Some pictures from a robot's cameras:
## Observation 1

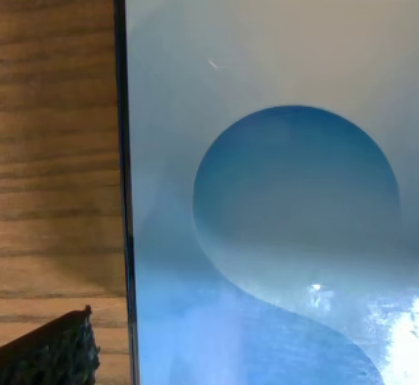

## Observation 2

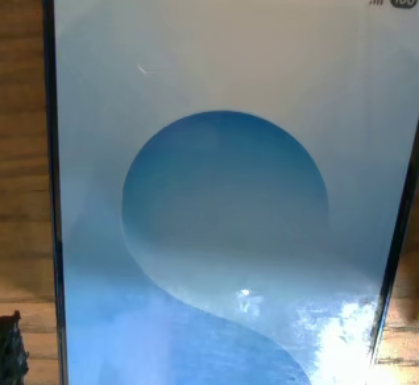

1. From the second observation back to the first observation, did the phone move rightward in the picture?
Yes.
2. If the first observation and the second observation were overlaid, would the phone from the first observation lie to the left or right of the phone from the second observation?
Right.
